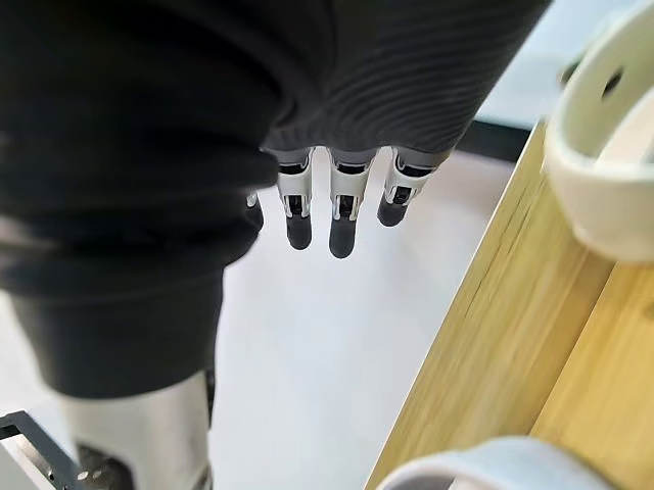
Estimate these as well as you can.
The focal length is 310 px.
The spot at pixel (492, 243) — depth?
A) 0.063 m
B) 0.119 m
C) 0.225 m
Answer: C)
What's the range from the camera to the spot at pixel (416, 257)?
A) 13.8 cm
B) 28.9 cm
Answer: B)
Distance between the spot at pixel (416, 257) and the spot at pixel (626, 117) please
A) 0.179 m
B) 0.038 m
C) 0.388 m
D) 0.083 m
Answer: A)
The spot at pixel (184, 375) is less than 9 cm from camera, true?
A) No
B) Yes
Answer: B)
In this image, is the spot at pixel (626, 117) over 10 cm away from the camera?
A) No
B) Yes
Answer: B)
